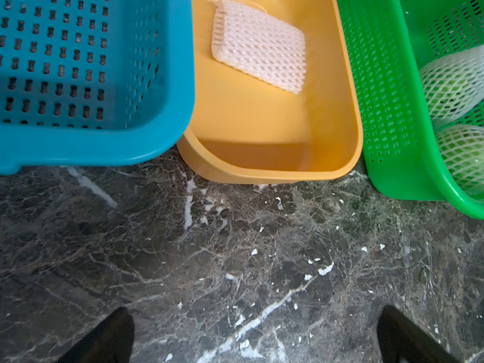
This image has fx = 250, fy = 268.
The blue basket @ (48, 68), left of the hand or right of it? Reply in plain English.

Relative to the gripper, the blue basket @ (48, 68) is on the left.

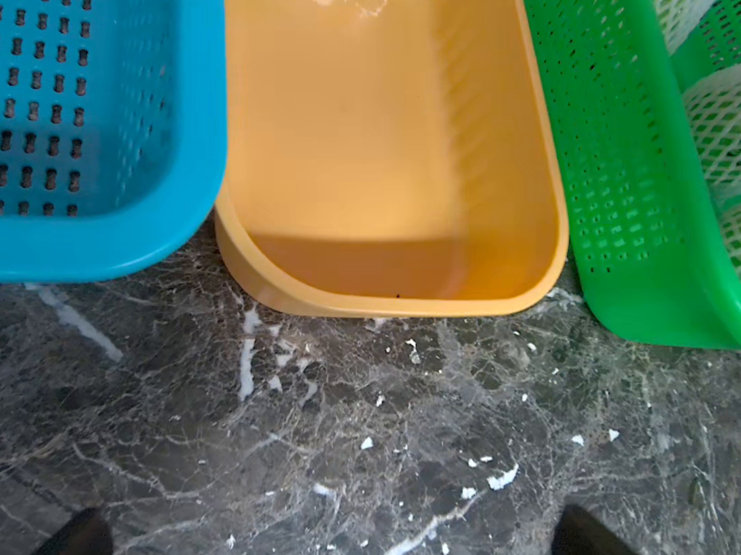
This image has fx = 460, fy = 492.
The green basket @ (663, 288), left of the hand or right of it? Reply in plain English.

Relative to the gripper, the green basket @ (663, 288) is on the right.

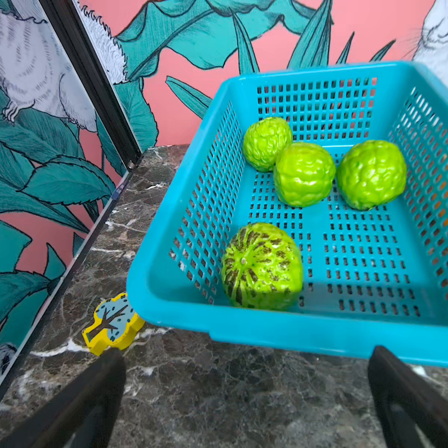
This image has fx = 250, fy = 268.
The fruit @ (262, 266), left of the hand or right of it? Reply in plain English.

Relative to the gripper, the fruit @ (262, 266) is on the right.

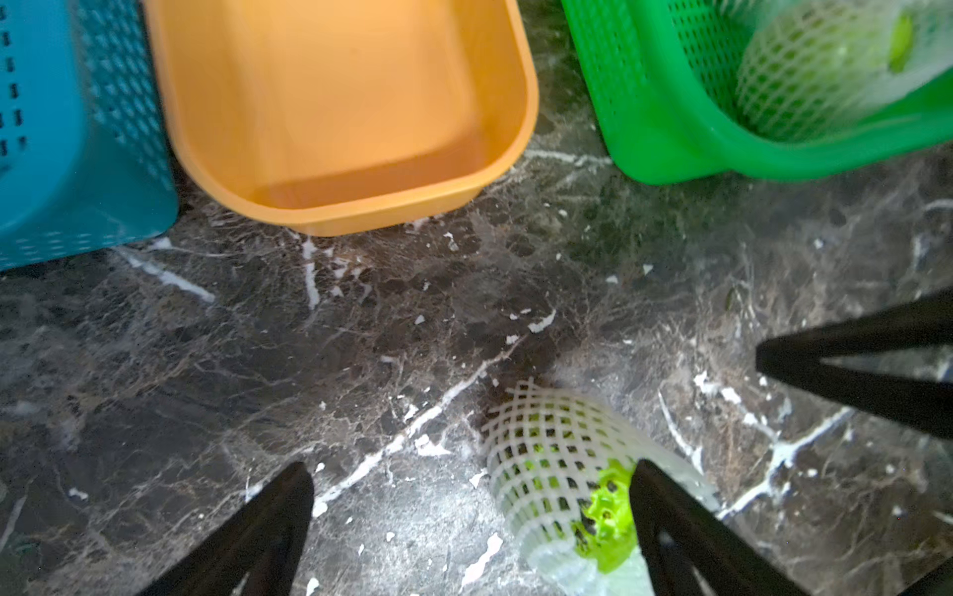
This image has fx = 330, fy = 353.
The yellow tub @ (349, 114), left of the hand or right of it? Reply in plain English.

Relative to the gripper, the yellow tub @ (349, 114) is on the left.

